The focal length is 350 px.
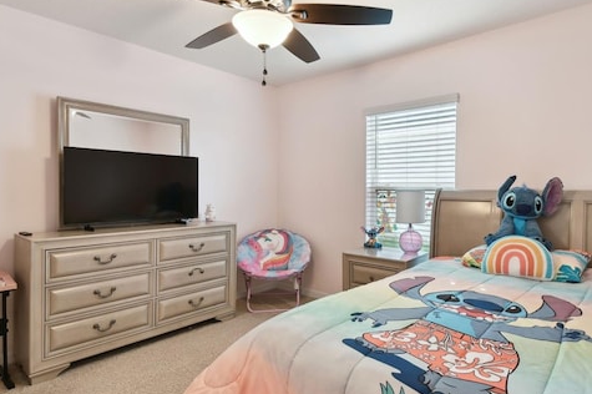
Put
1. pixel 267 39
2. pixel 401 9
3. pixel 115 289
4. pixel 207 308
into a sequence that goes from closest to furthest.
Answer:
pixel 267 39
pixel 401 9
pixel 115 289
pixel 207 308

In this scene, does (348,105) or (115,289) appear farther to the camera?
(348,105)

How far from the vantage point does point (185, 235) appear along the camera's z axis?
3.19 m

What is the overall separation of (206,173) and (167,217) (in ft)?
2.18

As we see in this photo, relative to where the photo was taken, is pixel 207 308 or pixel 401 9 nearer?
pixel 401 9

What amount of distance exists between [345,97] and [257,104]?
44.0 inches

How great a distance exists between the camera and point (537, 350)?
1.05 meters

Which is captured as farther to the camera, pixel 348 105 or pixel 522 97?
pixel 348 105

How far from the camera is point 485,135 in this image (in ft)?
8.98

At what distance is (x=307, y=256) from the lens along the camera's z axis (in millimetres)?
3947

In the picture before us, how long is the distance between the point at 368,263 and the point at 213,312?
1515 mm

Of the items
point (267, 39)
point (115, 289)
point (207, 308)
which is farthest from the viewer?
point (207, 308)

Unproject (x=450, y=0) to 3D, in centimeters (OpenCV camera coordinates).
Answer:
(104, -132, 224)

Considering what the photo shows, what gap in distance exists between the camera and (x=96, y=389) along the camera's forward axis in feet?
7.86

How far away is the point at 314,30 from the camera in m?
2.78

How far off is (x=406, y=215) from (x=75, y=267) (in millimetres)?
2520

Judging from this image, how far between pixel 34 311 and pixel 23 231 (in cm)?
69

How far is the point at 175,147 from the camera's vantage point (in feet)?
11.7

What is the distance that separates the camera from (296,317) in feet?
4.71

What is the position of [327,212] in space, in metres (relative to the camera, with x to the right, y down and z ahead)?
(0.37, 0.17, 4.00)

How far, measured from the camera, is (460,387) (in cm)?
89

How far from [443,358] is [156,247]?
2524 mm

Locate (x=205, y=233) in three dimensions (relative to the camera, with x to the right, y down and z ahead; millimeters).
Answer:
(-802, 329, 3327)
